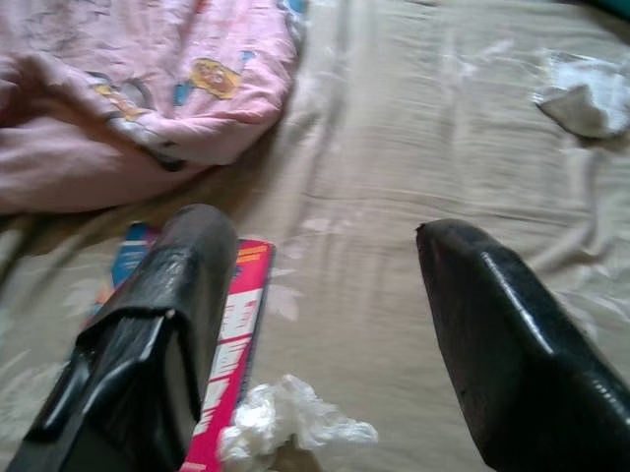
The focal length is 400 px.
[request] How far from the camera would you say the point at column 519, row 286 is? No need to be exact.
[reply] About 64 mm
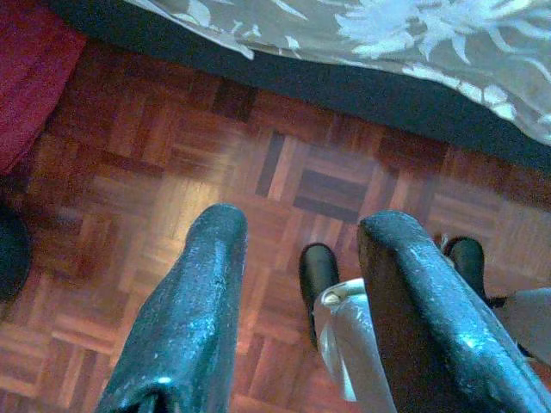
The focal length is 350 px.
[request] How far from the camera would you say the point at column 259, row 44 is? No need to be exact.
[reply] About 408 mm
